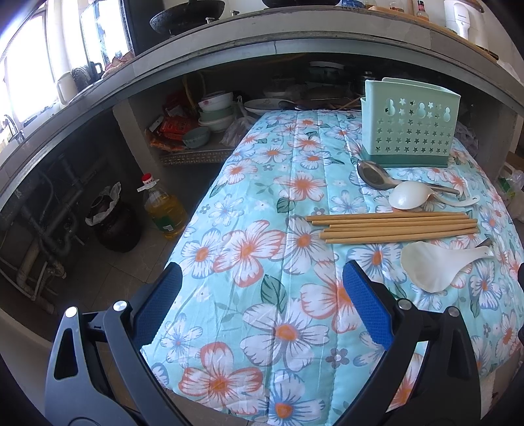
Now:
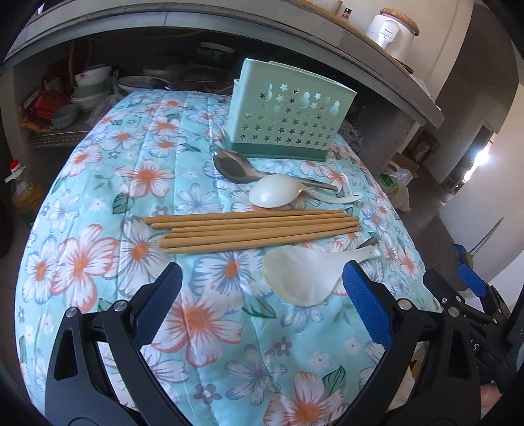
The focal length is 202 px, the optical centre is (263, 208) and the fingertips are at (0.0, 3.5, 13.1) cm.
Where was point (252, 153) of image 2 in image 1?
[387, 164]
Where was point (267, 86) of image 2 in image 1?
[389, 102]
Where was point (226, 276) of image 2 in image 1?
[372, 263]
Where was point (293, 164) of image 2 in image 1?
[422, 171]
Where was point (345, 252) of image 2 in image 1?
[465, 250]
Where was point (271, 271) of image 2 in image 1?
[407, 262]
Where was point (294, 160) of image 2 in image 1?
[422, 167]
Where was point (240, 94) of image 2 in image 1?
[370, 112]
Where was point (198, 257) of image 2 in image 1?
[351, 247]
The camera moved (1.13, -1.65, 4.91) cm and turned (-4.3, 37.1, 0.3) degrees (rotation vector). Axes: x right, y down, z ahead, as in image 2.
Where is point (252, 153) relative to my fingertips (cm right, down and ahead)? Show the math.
Match in image 1: (387, 164)
Lens distortion: too large to triangulate
Estimated depth ~ 28.9 cm
Right of the camera = (x - centre x) * depth / focal length = (252 - 263) * 28.9 / 202 = -1.6 cm
Down from the camera = (y - centre y) * depth / focal length = (153 - 208) * 28.9 / 202 = -7.9 cm
From the fingertips = (right, down, depth) - fingertips = (-1.6, -7.9, 28.9) - (0.0, 3.5, 13.1) = (-1.6, -11.4, 15.8) cm
Between the fingers? no
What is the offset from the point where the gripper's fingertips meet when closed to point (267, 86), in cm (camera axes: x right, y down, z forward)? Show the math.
Match in image 1: (389, 102)
Lens distortion: too large to triangulate
Estimated depth ~ 22.3 cm
Right of the camera ~ 0.5 cm
Down from the camera ~ -15.6 cm
From the fingertips = (right, down, depth) - fingertips = (0.5, -15.6, 22.3) - (0.0, 3.5, 13.1) = (0.5, -19.1, 9.2) cm
Between the fingers? no
